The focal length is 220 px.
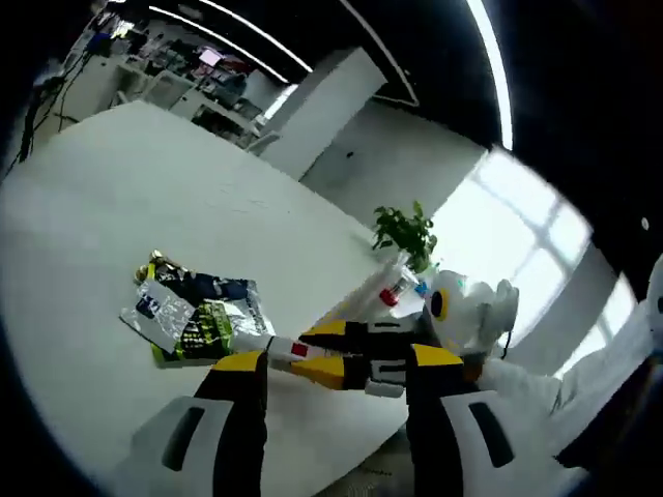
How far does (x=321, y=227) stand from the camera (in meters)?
0.843

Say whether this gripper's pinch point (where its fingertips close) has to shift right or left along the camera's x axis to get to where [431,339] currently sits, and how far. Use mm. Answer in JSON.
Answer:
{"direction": "right", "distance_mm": 91}

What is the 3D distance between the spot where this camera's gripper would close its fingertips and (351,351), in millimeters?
99

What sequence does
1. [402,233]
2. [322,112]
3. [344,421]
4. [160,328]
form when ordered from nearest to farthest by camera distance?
1. [160,328]
2. [344,421]
3. [402,233]
4. [322,112]

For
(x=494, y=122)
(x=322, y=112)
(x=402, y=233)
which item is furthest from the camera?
(x=322, y=112)

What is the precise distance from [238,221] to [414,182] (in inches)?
108.89

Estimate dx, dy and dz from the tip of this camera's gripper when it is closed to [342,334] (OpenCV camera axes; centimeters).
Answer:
(0.8, 3.3, 7.8)

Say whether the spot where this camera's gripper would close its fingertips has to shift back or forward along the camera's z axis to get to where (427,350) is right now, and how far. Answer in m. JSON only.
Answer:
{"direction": "back", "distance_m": 0.029}

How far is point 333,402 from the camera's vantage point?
9.28 inches

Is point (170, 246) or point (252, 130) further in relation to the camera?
point (252, 130)

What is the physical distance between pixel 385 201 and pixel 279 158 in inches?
63.17

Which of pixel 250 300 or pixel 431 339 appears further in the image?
pixel 250 300

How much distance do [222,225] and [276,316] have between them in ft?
0.656

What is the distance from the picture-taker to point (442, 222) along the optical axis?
2440mm

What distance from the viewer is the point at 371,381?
15.4 centimetres

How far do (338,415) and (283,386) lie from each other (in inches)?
3.32

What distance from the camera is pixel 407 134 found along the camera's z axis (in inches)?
117.40

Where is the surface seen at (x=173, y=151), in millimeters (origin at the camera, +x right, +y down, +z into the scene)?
(-424, -252, 411)

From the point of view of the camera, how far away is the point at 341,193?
134.03 inches

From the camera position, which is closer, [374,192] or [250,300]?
[250,300]

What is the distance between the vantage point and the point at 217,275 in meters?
0.267

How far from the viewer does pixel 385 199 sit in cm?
294.5

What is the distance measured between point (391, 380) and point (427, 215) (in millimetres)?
2687

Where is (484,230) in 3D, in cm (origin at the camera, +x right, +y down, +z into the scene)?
(169.1, -21.3, 211.6)

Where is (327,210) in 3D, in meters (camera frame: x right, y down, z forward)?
(-0.051, -0.213, 1.215)

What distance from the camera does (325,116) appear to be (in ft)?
8.838

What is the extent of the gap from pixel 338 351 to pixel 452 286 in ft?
0.414
